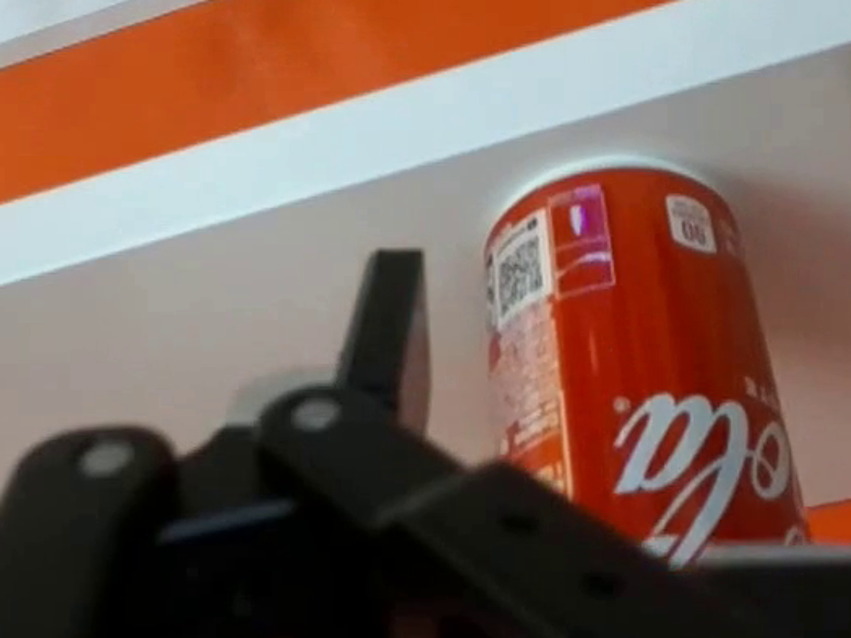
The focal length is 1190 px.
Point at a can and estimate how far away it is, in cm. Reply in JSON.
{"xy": [634, 330], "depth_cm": 22.2}
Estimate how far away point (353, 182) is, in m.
0.249
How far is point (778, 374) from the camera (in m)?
0.317
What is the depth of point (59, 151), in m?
0.666
